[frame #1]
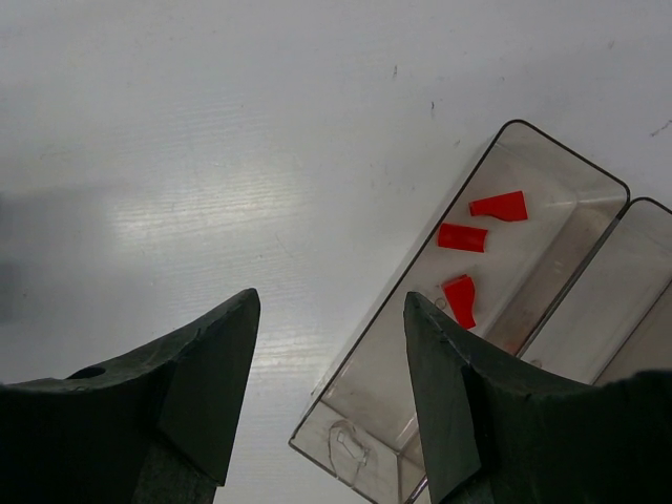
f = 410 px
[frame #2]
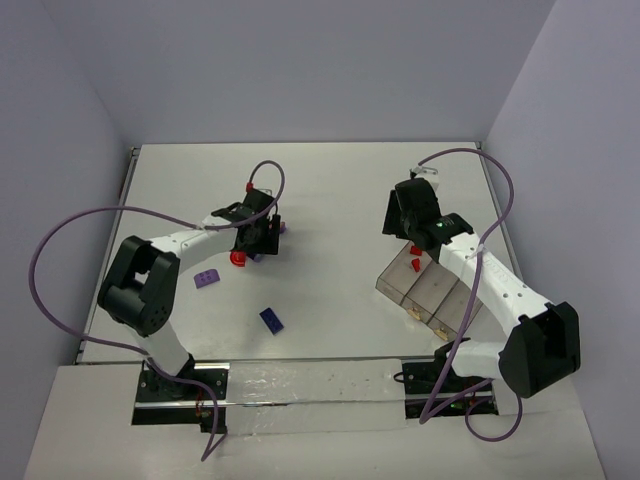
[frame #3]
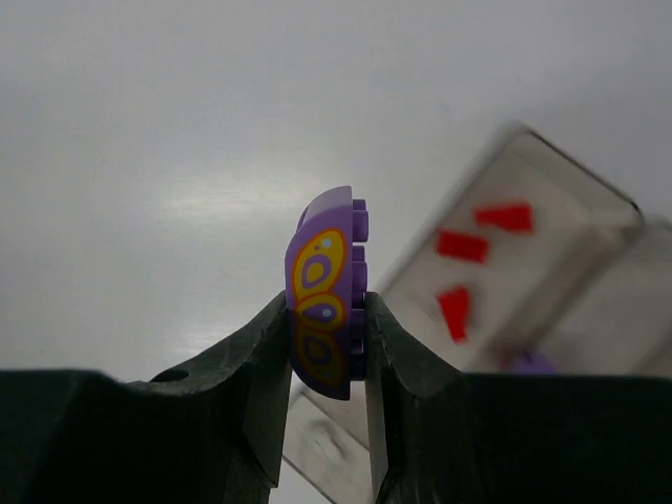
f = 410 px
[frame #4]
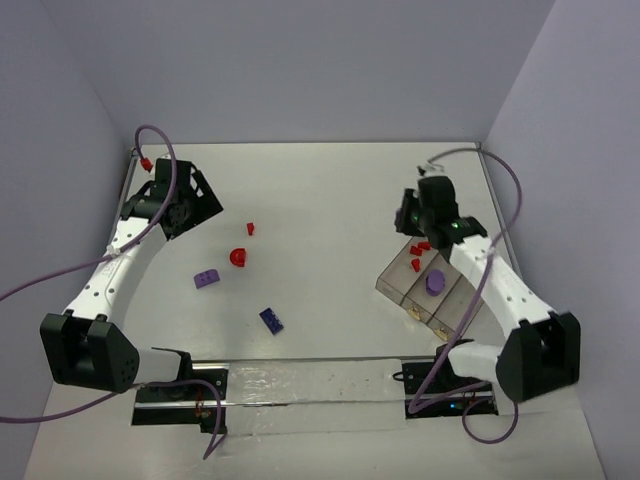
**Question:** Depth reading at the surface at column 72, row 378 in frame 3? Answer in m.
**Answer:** 0.034 m

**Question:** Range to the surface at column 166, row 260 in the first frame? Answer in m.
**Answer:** 0.310 m

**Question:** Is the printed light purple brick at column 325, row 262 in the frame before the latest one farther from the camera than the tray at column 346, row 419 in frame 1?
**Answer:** Nope

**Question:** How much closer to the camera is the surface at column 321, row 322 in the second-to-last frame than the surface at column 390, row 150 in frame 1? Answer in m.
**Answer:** 0.172 m

